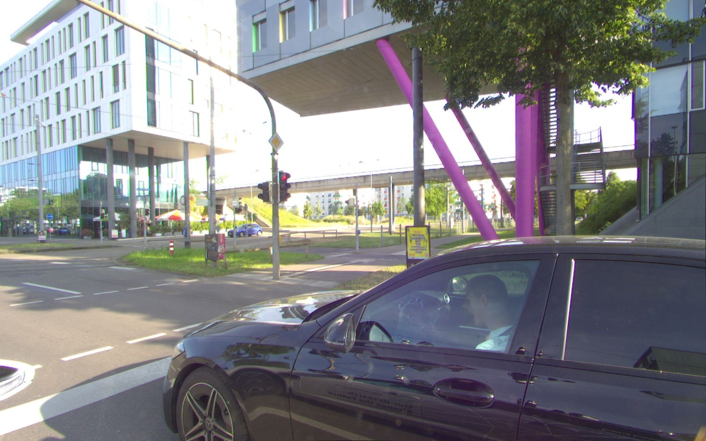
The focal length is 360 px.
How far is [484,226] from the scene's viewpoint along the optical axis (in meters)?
18.6

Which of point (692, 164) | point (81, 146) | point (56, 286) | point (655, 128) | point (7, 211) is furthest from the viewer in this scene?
point (7, 211)

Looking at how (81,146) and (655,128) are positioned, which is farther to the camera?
(81,146)

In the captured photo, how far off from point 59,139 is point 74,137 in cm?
411

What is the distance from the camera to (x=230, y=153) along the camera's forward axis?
48836mm

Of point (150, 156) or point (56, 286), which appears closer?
point (56, 286)

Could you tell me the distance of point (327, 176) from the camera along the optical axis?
50163mm

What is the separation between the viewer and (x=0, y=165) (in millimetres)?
57521

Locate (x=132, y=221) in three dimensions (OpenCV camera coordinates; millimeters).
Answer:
(-24577, -666, 40164)

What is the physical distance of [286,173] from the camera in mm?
10076

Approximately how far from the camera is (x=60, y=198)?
4612 cm

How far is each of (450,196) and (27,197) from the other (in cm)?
6327

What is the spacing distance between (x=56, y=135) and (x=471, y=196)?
5271 cm

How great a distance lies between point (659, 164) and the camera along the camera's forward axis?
1708 cm

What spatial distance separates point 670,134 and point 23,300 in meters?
23.7

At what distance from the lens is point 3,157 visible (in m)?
56.6

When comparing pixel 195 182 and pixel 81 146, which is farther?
pixel 195 182

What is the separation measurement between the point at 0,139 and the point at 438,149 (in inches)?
2824

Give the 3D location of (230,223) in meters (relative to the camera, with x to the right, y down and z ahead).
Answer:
(-17.16, -0.55, 50.31)

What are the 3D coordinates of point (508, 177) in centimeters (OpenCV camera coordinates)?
(1737, -534, 4037)

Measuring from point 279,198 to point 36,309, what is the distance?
556 centimetres

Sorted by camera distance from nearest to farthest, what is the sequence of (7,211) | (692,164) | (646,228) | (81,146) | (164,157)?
(646,228) → (692,164) → (81,146) → (164,157) → (7,211)

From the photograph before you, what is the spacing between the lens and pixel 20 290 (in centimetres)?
830
